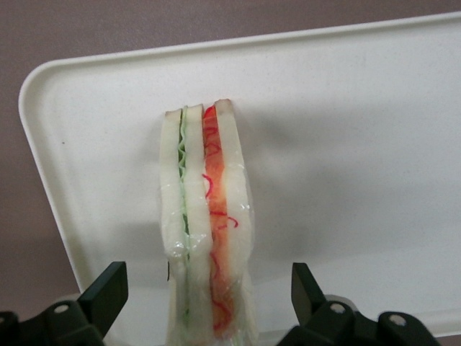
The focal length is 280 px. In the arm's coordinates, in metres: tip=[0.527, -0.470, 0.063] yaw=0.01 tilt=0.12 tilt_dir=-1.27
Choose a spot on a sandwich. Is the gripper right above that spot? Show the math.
Sandwich: pixel (205, 217)
Spot straight below the gripper: (211, 266)
Gap right in the picture ~ -0.002 m
Gap up in the picture ~ 0.036 m
Picture right, in the arm's axes = (cos(yaw), sin(yaw)) = (cos(0.01), sin(0.01)) = (1.000, 0.010)
Picture up, in the arm's axes = (-sin(yaw), cos(yaw)) = (-0.010, 1.000)
Move = gap right * picture right + gap up * picture up = -0.002 * (1.000, 0.010) + 0.036 * (-0.010, 1.000) = (-0.002, 0.036) m
Target = tip + move = (0.527, -0.470) + (-0.002, 0.036) = (0.525, -0.434) m
Length of the move = sqrt((-0.002)**2 + 0.036**2) = 0.036 m
Lined up (within 0.02 m)? 0.036 >= 0.02, so no
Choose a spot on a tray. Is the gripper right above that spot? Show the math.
Tray: pixel (346, 144)
Spot straight below the gripper: (211, 266)
Gap right in the picture ~ 0.100 m
Gap up in the picture ~ 0.061 m
Picture right, in the arm's axes = (cos(yaw), sin(yaw)) = (cos(0.01), sin(0.01)) = (1.000, 0.010)
Picture up, in the arm's axes = (-sin(yaw), cos(yaw)) = (-0.010, 1.000)
Move = gap right * picture right + gap up * picture up = 0.100 * (1.000, 0.010) + 0.061 * (-0.010, 1.000) = (0.099, 0.062) m
Target = tip + move = (0.527, -0.470) + (0.099, 0.062) = (0.626, -0.408) m
Length of the move = sqrt(0.099**2 + 0.062**2) = 0.117 m
Lined up (within 0.02 m)? 0.117 >= 0.02, so no
